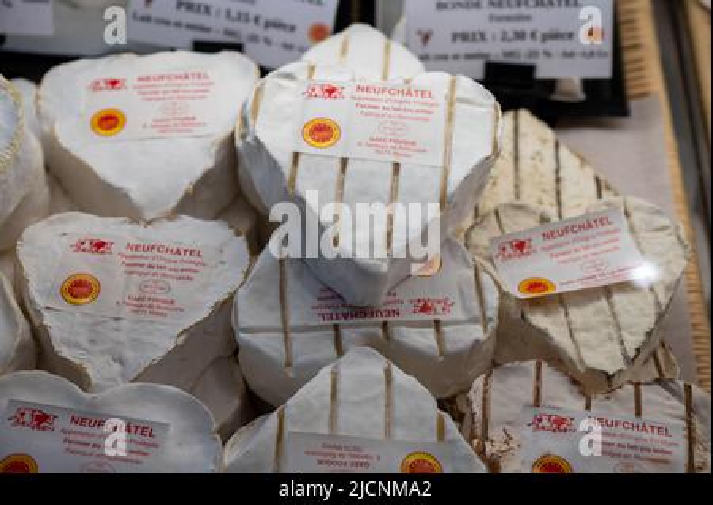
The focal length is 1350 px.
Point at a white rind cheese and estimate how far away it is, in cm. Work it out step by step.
Location: (349, 415)
Edge pixels: (225, 447), (447, 415)
Span in pixels = sqrt((447 - 225)^2 + (447 - 415)^2) = 224 px
True span ≈ 8.2 cm
Depth = focal length * true span / span in pixels = 1350 * 8.2 / 224 = 49.4 cm
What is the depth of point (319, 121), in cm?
54.6
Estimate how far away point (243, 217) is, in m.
0.59
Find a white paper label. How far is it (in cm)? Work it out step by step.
Location: (400, 303)
Edge pixels: (292, 315), (476, 290)
Span in pixels = sqrt((476 - 292)^2 + (315 - 290)^2) = 186 px
True span ≈ 7.5 cm
Depth = focal length * true span / span in pixels = 1350 * 7.5 / 186 = 54.4 cm
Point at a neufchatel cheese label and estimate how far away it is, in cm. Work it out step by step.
Location: (130, 277)
Edge pixels: (53, 277), (209, 279)
Span in pixels = sqrt((209 - 53)^2 + (279 - 277)^2) = 156 px
True span ≈ 6.3 cm
Depth = focal length * true span / span in pixels = 1350 * 6.3 / 156 = 54.5 cm
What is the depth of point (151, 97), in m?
0.60
